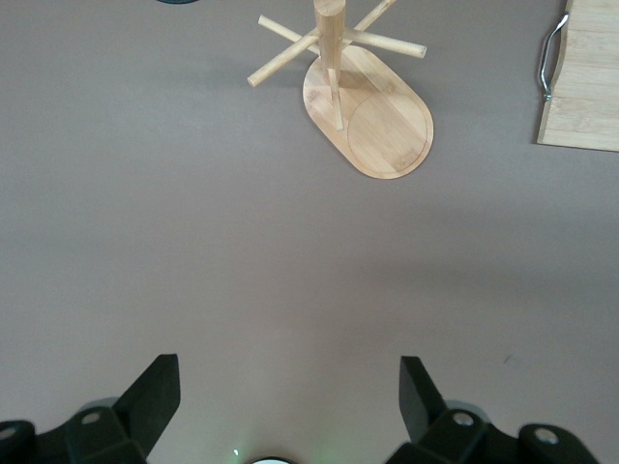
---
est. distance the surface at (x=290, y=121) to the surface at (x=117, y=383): 564 mm
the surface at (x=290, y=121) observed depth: 576 mm
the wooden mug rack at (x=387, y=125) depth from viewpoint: 561 mm
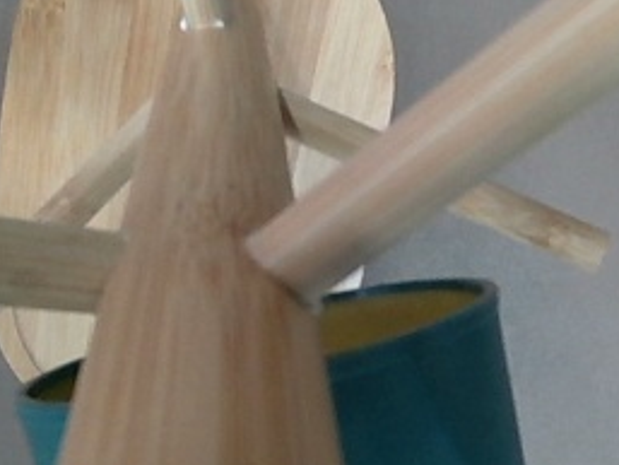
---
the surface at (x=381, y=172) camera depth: 90 mm
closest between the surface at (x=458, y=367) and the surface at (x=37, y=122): the surface at (x=458, y=367)
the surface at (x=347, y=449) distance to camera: 110 mm
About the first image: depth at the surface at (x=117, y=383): 684 mm
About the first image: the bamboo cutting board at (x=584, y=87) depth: 532 mm
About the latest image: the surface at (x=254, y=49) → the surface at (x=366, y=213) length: 109 mm
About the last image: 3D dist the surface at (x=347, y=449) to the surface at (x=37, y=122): 250 mm
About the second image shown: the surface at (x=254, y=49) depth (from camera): 194 mm
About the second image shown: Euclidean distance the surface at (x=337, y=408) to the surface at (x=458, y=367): 18 mm
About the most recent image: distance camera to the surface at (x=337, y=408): 110 mm
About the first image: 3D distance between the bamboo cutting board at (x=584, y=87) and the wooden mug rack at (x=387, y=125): 283 mm
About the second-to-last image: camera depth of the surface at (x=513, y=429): 667 mm
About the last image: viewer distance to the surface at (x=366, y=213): 91 mm
